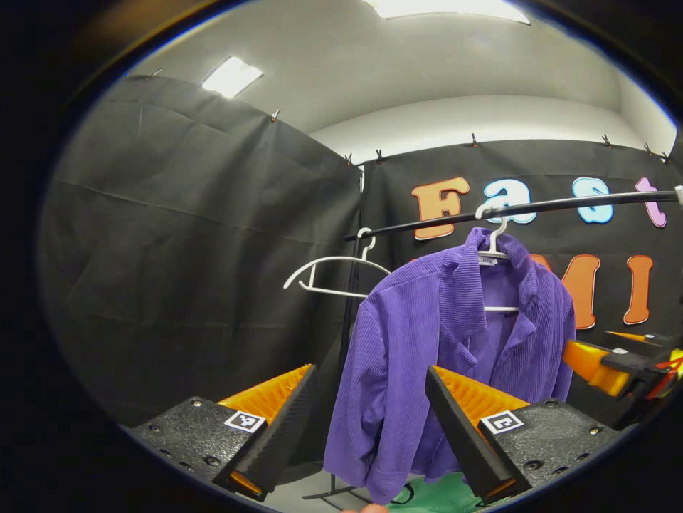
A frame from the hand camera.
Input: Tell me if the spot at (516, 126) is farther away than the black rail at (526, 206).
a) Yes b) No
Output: a) Yes
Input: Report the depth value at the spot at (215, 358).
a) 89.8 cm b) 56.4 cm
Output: b) 56.4 cm
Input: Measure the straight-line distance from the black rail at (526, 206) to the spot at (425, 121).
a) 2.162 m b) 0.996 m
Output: a) 2.162 m
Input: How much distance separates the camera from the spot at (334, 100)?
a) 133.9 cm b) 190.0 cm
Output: b) 190.0 cm
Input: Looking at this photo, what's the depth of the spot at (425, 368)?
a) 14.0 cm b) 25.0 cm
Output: b) 25.0 cm
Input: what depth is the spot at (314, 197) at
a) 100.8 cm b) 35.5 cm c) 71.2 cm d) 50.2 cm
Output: a) 100.8 cm
